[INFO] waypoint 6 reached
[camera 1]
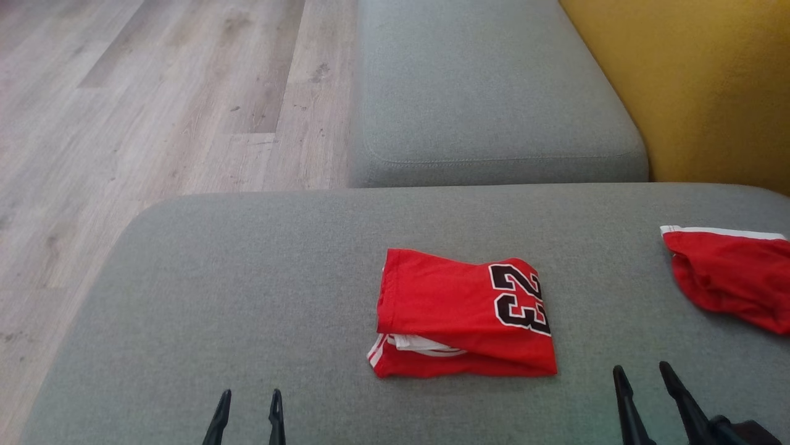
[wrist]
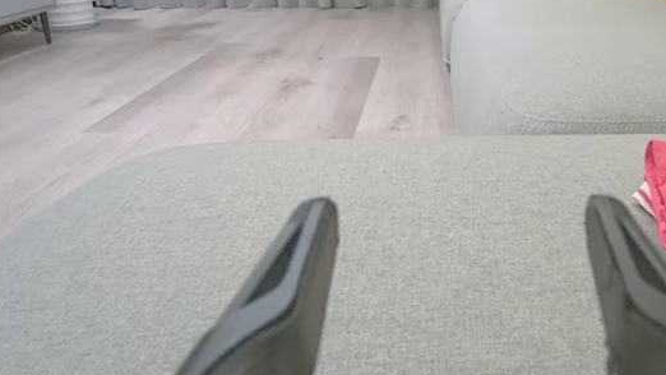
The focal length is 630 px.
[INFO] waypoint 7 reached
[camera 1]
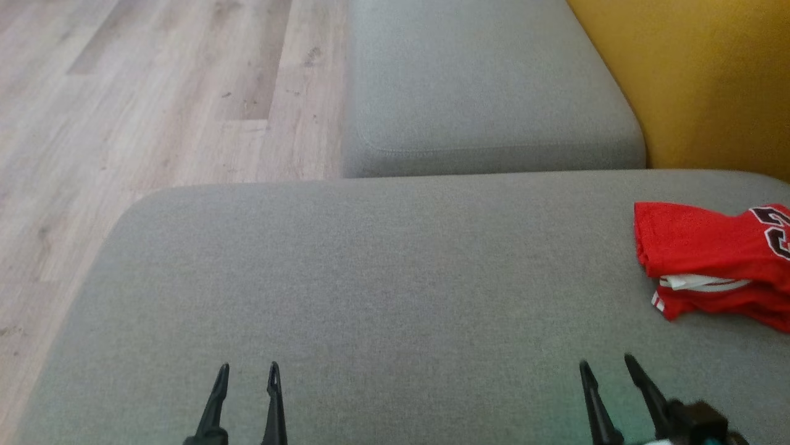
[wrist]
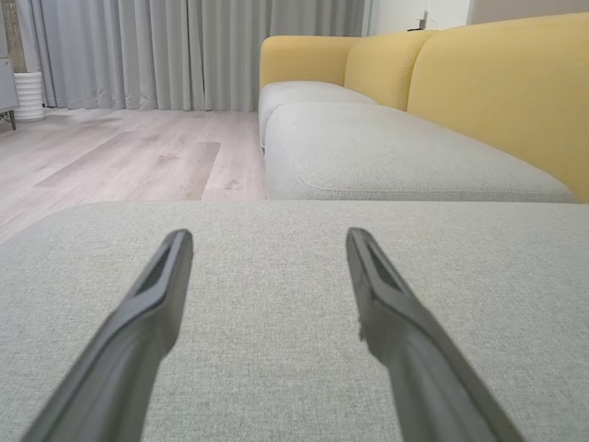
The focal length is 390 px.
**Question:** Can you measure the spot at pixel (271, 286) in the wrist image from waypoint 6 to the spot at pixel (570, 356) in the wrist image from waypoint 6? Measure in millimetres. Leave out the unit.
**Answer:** 197

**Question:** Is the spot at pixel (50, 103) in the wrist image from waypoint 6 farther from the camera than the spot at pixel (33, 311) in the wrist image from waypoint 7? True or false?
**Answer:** true

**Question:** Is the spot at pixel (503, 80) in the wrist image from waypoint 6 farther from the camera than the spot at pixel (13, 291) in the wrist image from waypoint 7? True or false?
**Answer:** true

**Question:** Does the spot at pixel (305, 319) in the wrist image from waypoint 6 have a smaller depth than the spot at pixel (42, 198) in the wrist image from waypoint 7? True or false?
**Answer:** true

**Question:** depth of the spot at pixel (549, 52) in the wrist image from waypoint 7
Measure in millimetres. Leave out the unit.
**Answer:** 882

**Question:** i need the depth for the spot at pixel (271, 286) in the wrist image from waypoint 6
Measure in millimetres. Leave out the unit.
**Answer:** 91

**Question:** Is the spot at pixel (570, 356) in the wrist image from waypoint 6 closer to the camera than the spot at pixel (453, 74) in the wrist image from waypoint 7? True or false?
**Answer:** true

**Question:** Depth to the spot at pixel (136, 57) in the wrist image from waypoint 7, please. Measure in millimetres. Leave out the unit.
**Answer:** 3406

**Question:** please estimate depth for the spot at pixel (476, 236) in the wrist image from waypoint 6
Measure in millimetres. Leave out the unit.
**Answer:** 338

